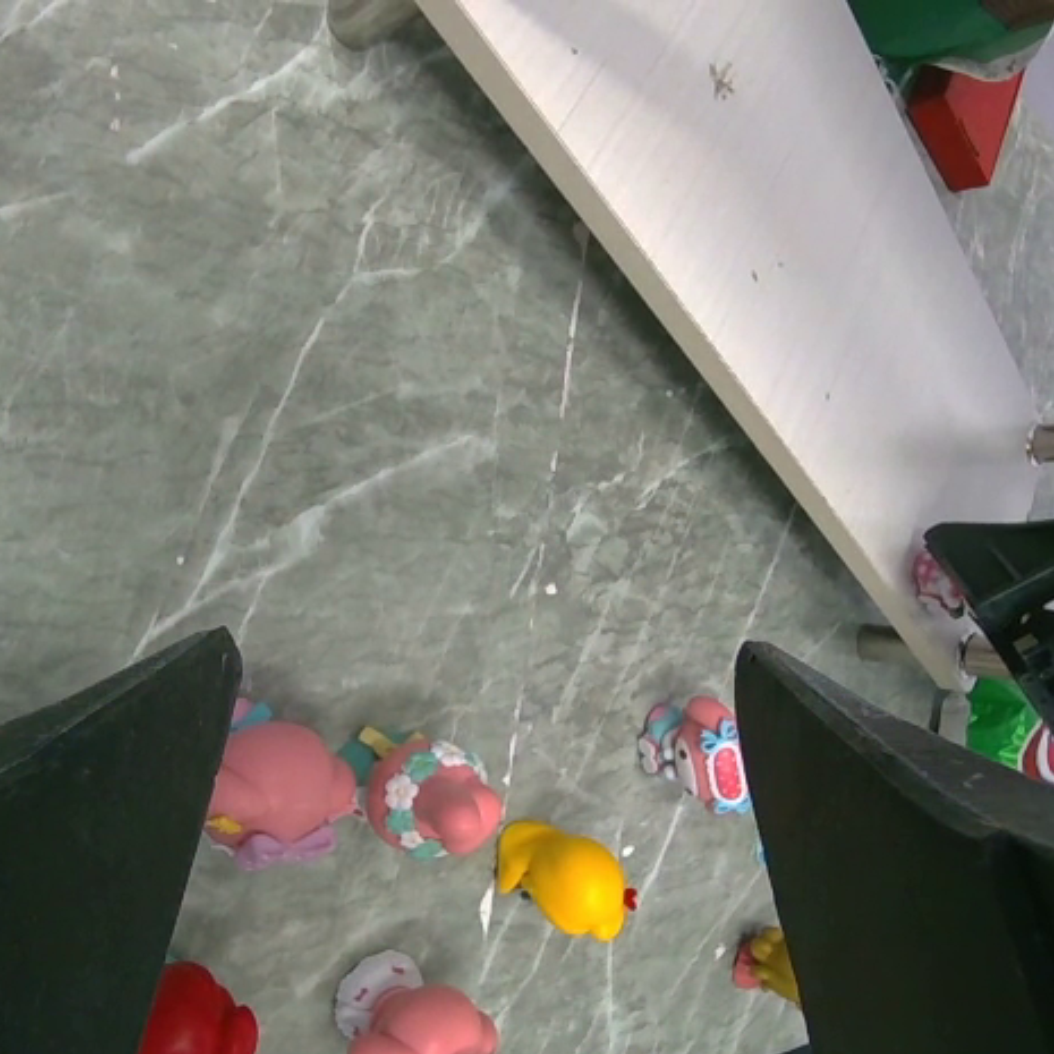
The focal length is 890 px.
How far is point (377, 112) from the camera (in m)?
0.331
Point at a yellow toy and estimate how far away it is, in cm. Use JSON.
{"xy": [572, 878], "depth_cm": 35.2}
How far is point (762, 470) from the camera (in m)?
0.496
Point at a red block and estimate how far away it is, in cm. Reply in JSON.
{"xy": [959, 114], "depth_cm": 57.5}
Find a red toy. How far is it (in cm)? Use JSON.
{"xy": [198, 1043], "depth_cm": 25.3}
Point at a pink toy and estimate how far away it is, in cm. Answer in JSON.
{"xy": [420, 1037], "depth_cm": 30.4}
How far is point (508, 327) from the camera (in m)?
0.376
